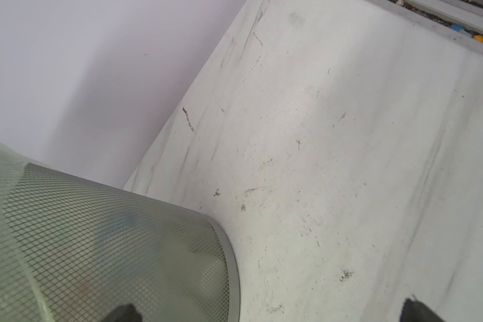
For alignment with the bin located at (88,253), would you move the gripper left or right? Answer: left
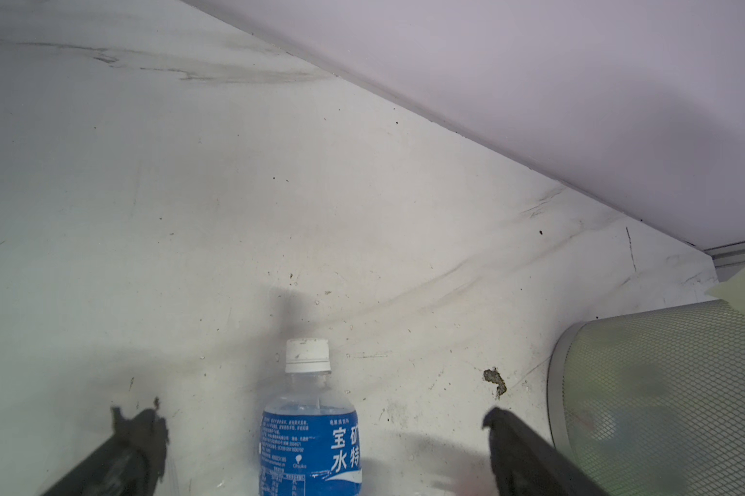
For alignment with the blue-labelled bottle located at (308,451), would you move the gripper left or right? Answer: left
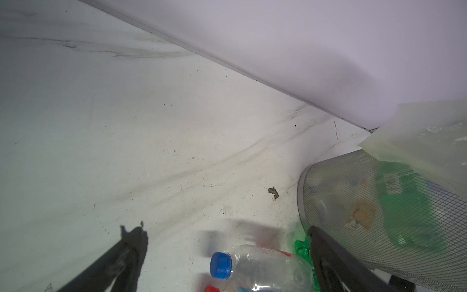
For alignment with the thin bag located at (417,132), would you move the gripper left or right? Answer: right
